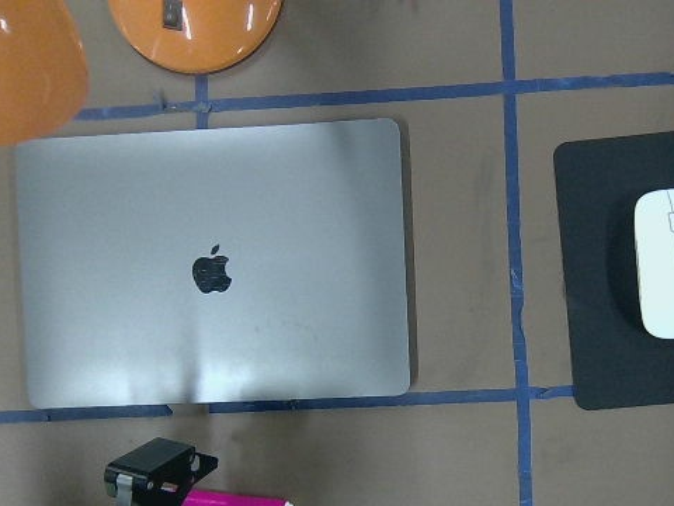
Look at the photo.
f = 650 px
0.1 metres: is the silver notebook wider than that? True or false?
True.
Can u tell how long the silver notebook is
Answer in m. Tell me briefly.
About 0.300 metres, I think.
Estimate depth: the silver notebook. Answer in m. Answer in a sentence.
I'd say 0.503 metres.
